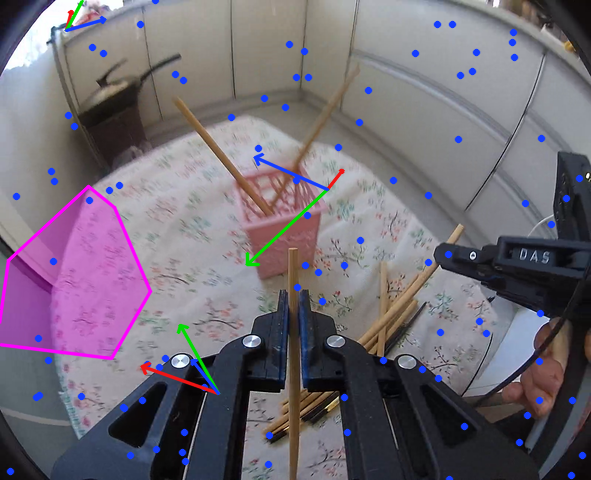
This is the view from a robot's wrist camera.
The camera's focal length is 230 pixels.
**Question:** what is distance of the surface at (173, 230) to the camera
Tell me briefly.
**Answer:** Depth: 11.7 inches.

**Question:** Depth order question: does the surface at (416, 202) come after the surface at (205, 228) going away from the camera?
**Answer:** yes

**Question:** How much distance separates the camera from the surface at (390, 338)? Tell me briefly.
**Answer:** About 9.0 inches.

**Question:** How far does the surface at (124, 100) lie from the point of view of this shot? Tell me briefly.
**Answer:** Around 20.7 inches.

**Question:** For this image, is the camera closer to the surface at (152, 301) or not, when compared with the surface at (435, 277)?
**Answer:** yes

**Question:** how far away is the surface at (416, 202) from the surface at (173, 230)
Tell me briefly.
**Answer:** Close to 31.2 inches.

